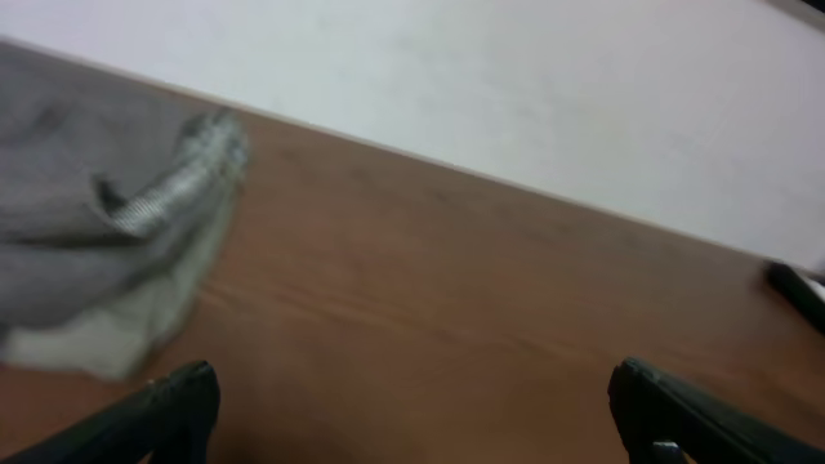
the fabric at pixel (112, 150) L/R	Left.
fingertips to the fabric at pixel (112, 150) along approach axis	7.8 inches.
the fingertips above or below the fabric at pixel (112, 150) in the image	Below.
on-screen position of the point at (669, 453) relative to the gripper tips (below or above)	Below.
